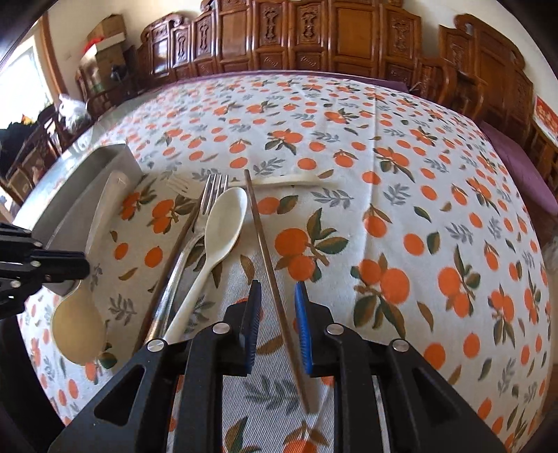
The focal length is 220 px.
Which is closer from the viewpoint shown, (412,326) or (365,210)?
(412,326)

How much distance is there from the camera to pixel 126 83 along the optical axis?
3.662ft

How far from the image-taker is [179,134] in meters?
0.30

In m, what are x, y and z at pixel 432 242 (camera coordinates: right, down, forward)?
(0.137, 0.006, 0.154)

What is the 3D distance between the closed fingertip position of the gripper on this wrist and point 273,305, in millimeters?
16

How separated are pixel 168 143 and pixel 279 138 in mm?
183

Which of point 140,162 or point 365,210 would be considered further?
point 140,162

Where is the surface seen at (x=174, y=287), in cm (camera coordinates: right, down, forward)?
(-8.1, 4.1, 15.1)

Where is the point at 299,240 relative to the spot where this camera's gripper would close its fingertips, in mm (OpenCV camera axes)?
(15, -33, 38)

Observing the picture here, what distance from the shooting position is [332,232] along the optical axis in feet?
0.56

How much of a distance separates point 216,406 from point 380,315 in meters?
0.12

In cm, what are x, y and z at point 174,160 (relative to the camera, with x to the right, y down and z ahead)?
(-14.1, -10.2, 25.7)

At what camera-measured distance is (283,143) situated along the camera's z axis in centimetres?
25.0

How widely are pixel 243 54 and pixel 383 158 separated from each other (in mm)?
1273

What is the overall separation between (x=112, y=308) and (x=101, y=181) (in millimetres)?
142

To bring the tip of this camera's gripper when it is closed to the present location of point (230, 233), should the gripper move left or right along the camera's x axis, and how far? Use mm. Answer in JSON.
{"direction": "left", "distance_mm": 38}

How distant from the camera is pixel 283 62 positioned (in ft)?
3.02

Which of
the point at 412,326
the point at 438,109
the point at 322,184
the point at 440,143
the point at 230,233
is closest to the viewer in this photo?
the point at 412,326

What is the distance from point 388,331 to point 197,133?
1.140 feet

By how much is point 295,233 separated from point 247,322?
0.325 feet

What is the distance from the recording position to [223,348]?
0.227 ft

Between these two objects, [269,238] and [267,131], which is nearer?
[269,238]

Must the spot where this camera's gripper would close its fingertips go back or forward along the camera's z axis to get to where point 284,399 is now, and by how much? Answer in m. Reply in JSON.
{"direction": "back", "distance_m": 0.026}

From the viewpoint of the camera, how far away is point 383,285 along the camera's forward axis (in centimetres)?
13.9

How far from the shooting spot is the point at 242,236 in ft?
0.57

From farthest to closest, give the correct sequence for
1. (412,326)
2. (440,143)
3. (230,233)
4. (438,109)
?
(438,109) > (440,143) > (230,233) > (412,326)

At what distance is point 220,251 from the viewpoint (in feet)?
0.53
